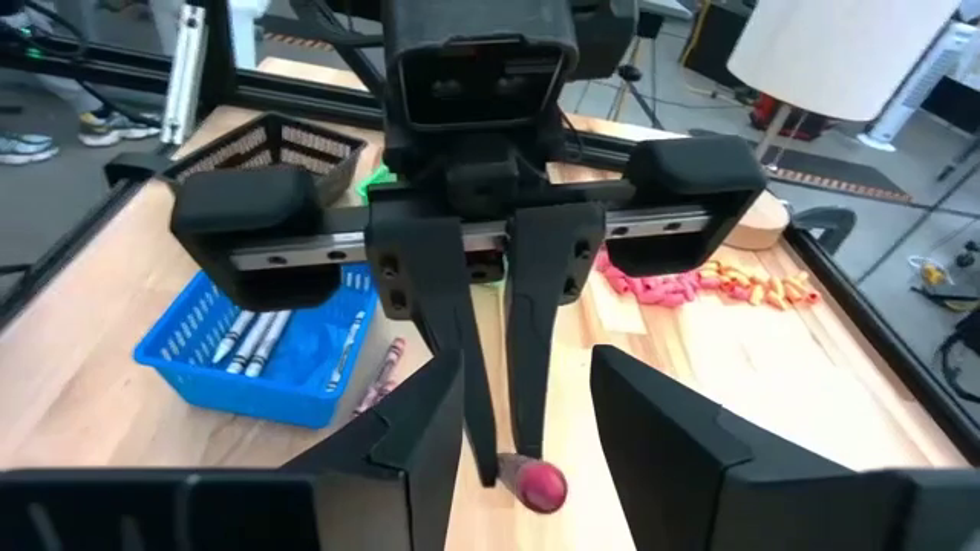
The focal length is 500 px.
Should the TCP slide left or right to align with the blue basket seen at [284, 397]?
left
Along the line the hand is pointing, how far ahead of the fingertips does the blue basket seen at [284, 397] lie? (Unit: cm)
about 14.1 cm
